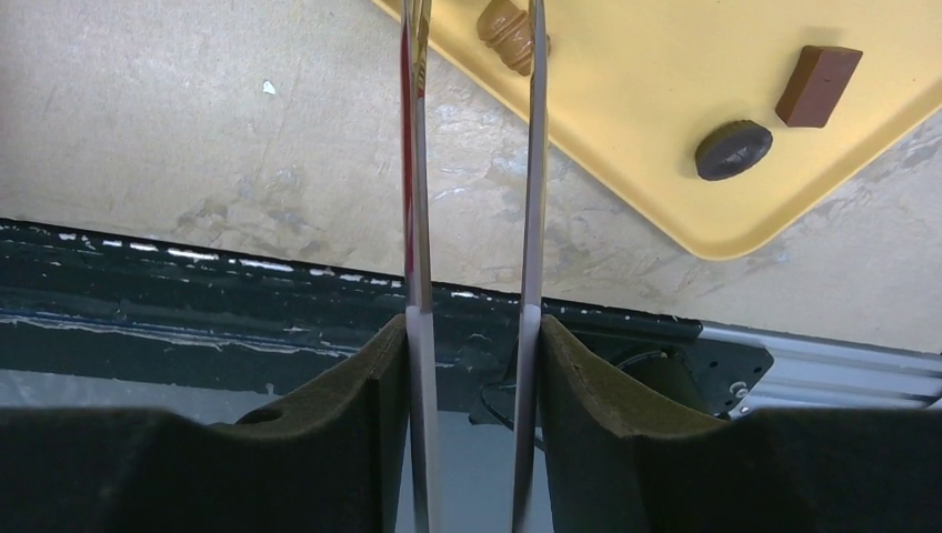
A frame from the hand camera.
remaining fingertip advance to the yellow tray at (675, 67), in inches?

5.4 inches.

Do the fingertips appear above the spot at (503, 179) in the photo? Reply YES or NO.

NO.

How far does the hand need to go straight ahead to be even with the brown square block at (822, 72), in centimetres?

12.9 centimetres in the pointing direction.

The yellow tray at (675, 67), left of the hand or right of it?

Right, no doubt.

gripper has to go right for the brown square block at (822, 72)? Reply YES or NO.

YES.

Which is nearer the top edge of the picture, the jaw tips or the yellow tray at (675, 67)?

The yellow tray at (675, 67) is nearer the top of the picture than the jaw tips.

